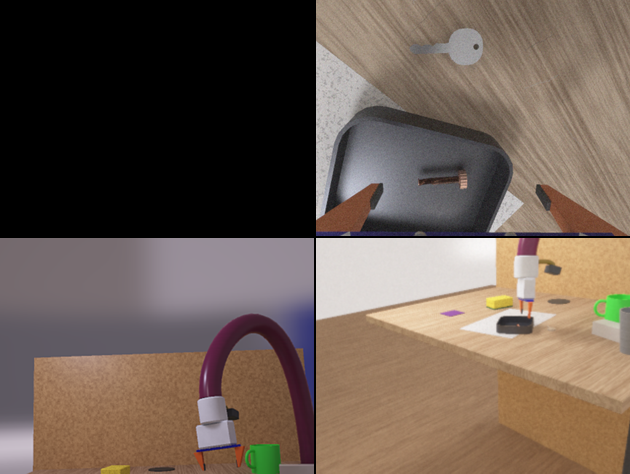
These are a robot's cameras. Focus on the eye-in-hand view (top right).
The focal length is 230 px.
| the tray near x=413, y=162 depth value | 6.9 inches. |
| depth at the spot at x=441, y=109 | 6.7 inches. |
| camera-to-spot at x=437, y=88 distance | 6.5 inches. |
